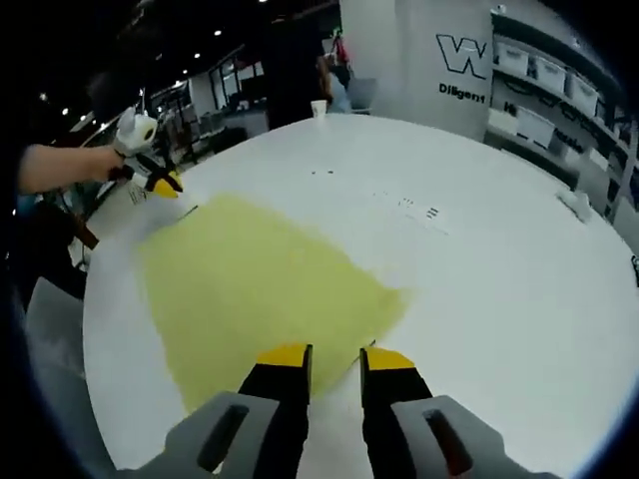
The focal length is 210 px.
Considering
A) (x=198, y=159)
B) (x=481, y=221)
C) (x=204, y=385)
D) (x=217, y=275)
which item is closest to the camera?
(x=204, y=385)

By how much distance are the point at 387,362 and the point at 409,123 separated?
873 millimetres

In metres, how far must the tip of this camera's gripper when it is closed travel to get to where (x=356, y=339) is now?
0.042

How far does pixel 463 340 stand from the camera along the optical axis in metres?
0.149

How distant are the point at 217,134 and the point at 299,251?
2789 millimetres

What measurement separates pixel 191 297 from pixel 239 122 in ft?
8.616

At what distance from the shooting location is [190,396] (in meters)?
0.125

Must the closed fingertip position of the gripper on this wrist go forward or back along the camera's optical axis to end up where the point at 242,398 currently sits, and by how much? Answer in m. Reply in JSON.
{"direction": "back", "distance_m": 0.075}

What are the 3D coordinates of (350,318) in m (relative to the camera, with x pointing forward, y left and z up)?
(0.176, -0.017, -0.061)

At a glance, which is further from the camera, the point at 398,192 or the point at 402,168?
the point at 402,168

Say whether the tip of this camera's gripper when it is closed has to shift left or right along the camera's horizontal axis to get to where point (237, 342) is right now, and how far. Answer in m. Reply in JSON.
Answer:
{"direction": "left", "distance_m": 0.097}

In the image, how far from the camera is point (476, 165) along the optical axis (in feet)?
1.326

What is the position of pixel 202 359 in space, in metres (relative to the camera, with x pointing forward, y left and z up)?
(0.153, 0.122, -0.105)

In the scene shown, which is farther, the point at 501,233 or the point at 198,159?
the point at 198,159

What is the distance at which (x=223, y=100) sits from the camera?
4332 millimetres

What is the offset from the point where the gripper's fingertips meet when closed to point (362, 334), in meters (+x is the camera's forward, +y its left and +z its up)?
(0.038, -0.015, -0.017)

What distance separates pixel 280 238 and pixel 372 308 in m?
0.144

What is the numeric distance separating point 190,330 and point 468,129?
8.439 ft

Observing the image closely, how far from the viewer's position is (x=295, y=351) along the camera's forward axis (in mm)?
94

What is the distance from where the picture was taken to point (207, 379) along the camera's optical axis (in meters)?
0.139

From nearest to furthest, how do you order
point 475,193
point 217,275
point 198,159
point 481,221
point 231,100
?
1. point 217,275
2. point 481,221
3. point 475,193
4. point 231,100
5. point 198,159

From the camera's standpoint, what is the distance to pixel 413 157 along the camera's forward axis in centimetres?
42.5

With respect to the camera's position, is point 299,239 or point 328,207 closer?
point 299,239

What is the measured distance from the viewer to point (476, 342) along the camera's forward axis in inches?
5.69

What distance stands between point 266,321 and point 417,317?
0.138m

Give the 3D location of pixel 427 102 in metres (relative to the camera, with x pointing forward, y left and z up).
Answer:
(1.750, -1.072, 1.629)

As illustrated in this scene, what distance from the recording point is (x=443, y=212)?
0.276 metres
